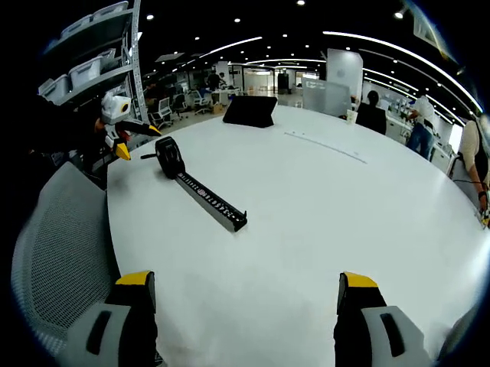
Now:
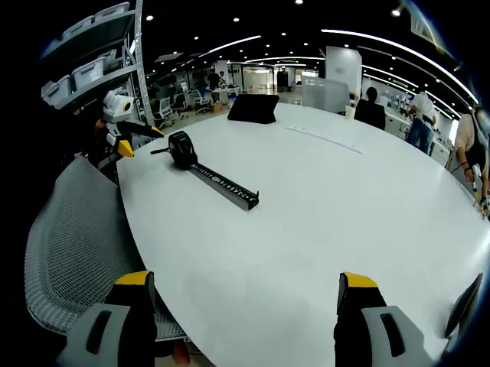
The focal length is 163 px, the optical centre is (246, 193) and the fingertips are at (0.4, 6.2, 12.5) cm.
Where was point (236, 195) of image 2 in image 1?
[221, 213]
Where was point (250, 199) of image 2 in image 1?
[237, 220]
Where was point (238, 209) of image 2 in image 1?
[224, 230]
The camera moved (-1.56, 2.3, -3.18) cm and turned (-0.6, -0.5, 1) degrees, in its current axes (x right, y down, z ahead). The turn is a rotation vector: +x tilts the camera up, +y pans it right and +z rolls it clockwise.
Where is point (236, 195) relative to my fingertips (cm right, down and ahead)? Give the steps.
In image 1: (221, 213)
Lens distortion: small
Corrected for the turn = (221, 213) rotated by (0.6, 0.5, -1) degrees = (223, 212)
Disparity in y = 212 - 195 = 17 px
Pixels from centre = 212 - 193 = 19 px
Depth = (focal length · move down - pixels from centre · move ahead) / disparity = (163 · 2.3 - 19 · (-3.18)) / 17 = (374.9 - (-60.42)) / 17 = 435.32 / 17 = 25.6 cm
Right of the camera = (x - centre x) · depth / focal length = (236 - 246) · 25.6 / 163 = -1.6 cm
Down from the camera = (y - centre y) · depth / focal length = (195 - 193) · 25.6 / 163 = 0.3 cm
Offset = (right, down, depth) - fingertips = (-1.6, 0.3, 25.6) - (0.4, 6.2, 12.5) = (-2.0, -5.9, 13.1) cm
Between the fingers? no
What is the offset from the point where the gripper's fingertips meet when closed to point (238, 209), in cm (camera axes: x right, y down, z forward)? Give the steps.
In image 1: (224, 230)
Lens distortion: small
Corrected for the turn = (224, 230) rotated by (0.6, 0.5, -1) degrees = (226, 229)
Disparity in y = 229 - 209 = 20 px
Pixels from centre = 229 - 193 = 36 px
Depth = (focal length · move down - pixels from centre · move ahead) / disparity = (163 · 2.3 - 36 · (-3.18)) / 20 = (374.9 - (-114.48)) / 20 = 489.38 / 20 = 24.5 cm
Right of the camera = (x - centre x) · depth / focal length = (238 - 246) · 24.5 / 163 = -1.2 cm
Down from the camera = (y - centre y) · depth / focal length = (209 - 193) · 24.5 / 163 = 2.4 cm
Offset = (right, down, depth) - fingertips = (-1.2, 2.4, 24.5) - (0.4, 6.2, 12.5) = (-1.6, -3.8, 12.0) cm
Between the fingers? no
